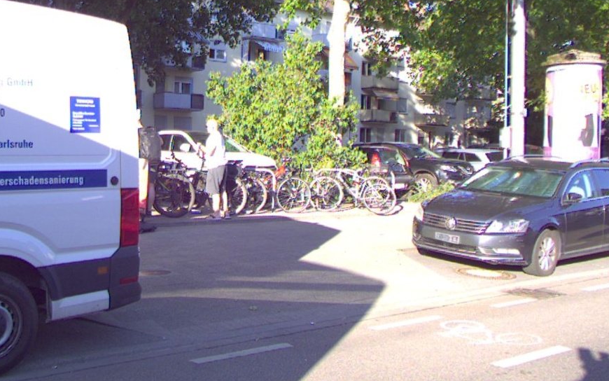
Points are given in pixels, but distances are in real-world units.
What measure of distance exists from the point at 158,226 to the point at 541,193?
5.49 m

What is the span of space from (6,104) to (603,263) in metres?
9.23

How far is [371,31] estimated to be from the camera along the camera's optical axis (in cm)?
2863

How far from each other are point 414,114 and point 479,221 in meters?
58.0

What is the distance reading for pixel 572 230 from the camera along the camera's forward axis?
10336 millimetres

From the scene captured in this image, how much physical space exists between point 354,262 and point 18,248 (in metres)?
5.56

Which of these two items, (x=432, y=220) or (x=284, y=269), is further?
(x=432, y=220)

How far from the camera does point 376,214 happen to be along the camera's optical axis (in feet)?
47.5

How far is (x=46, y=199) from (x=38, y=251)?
35 cm

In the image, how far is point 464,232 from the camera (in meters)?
9.92

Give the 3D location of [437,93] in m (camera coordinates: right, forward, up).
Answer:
(9.84, 56.18, 7.17)

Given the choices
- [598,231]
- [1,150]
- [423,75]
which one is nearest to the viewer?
[1,150]

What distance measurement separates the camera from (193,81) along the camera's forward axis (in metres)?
48.9

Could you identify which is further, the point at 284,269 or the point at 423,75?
the point at 423,75

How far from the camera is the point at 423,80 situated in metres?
56.4

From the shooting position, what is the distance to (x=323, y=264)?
29.8ft

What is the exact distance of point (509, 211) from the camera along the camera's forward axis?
979cm

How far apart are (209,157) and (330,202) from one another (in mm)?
4136

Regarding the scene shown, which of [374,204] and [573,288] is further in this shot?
[374,204]

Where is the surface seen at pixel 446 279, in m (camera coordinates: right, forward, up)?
(1.65, 9.05, -1.02)

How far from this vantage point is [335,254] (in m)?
9.80

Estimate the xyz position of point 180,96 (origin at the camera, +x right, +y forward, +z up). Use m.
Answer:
(-8.40, 46.70, 6.17)

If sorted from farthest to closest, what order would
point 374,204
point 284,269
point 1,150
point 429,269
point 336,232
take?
point 374,204
point 336,232
point 429,269
point 284,269
point 1,150
